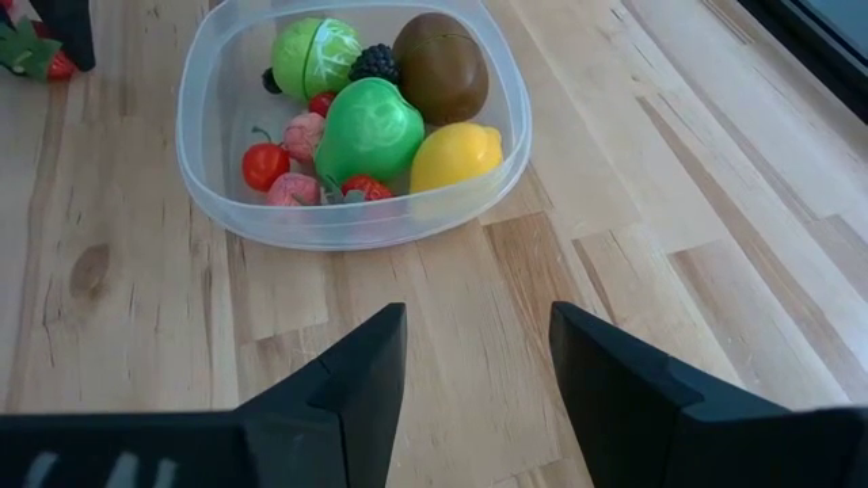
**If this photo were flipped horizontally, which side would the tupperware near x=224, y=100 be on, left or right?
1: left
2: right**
2

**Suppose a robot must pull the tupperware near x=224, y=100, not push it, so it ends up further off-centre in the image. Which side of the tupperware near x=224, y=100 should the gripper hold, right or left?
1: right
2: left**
2

